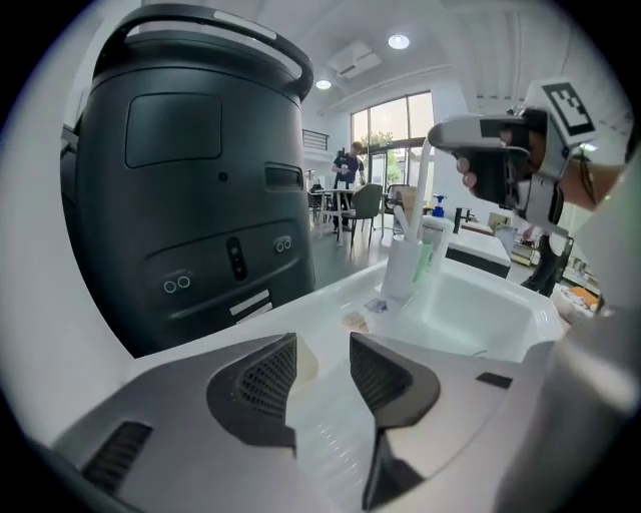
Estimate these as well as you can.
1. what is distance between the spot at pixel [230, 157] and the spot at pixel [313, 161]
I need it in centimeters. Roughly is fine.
636 cm
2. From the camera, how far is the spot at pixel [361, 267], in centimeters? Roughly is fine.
165 cm
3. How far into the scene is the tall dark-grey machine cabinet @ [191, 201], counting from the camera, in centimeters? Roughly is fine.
19 cm
